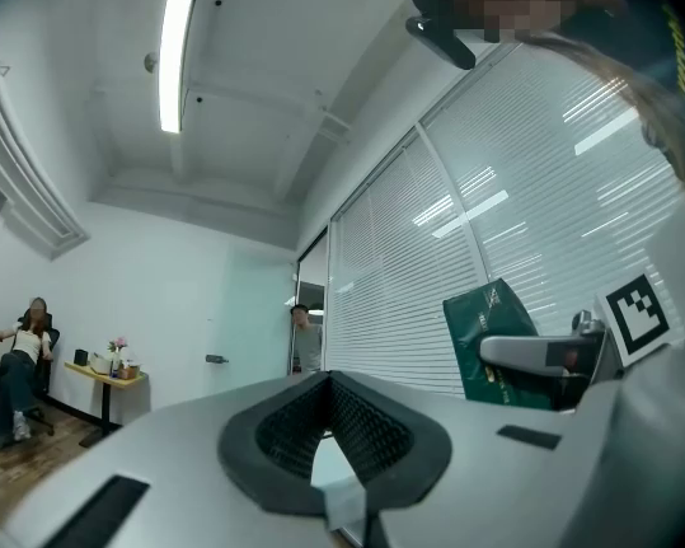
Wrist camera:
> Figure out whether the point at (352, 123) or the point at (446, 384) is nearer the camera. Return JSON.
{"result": "point at (446, 384)"}
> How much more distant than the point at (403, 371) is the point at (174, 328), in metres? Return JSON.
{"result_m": 0.77}
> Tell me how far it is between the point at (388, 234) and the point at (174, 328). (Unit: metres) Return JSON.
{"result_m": 2.17}
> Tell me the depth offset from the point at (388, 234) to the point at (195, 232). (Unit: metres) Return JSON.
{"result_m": 0.88}
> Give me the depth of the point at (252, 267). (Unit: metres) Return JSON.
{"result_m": 2.17}
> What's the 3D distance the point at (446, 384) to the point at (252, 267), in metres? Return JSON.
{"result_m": 2.22}
